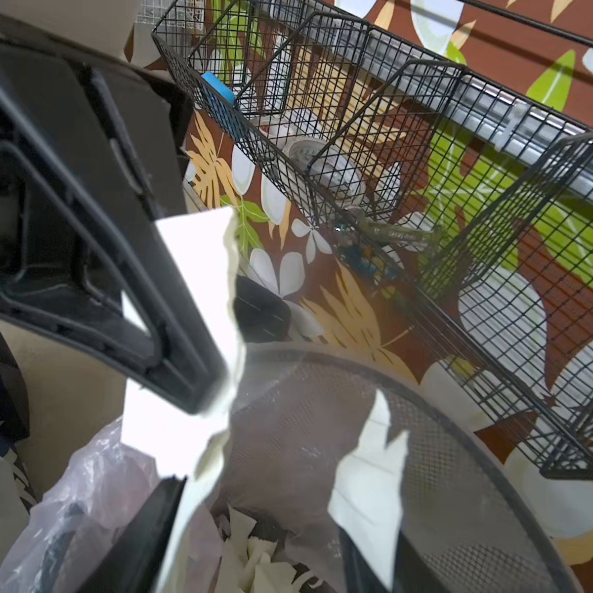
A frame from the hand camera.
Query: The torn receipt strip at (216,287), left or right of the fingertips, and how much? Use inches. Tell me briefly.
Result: Should be 0.4 in left.
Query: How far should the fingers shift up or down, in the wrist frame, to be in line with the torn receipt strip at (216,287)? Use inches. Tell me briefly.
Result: Nudge it 2.3 in up.
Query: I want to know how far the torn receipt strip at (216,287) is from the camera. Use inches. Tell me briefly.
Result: The camera is 2.7 in from the torn receipt strip at (216,287).
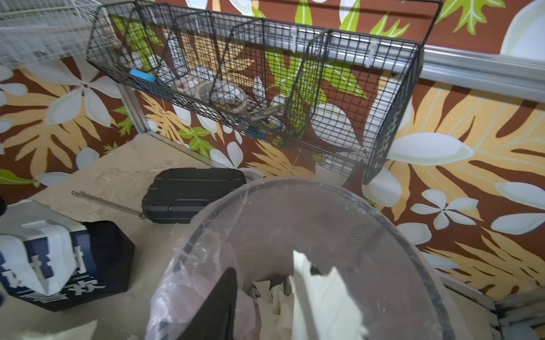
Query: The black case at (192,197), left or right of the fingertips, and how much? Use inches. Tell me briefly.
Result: Should be 7.9 in left.
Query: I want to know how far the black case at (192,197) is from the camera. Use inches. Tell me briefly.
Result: The camera is 18.8 in from the black case at (192,197).
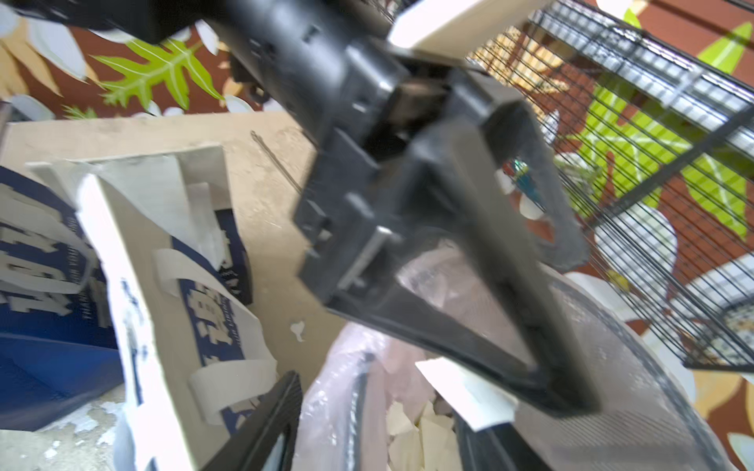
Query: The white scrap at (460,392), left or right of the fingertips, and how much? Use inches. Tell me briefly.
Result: Should be 1.1 in right.
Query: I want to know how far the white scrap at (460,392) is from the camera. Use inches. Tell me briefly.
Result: The camera is 3.4 in from the white scrap at (460,392).
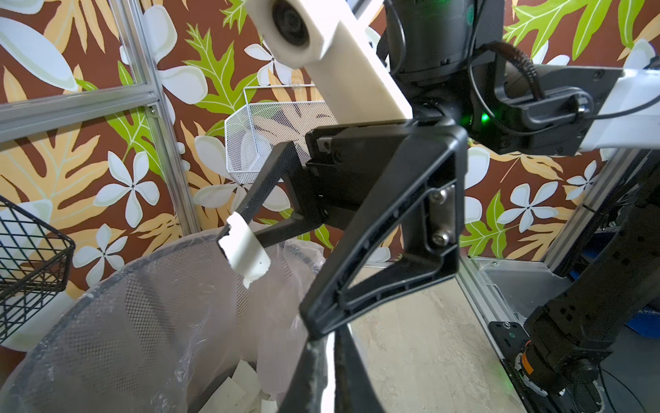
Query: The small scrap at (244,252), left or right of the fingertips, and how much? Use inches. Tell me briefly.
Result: Should be 1.9 in left.
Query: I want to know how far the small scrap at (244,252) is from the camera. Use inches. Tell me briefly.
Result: The camera is 5.2 in from the small scrap at (244,252).
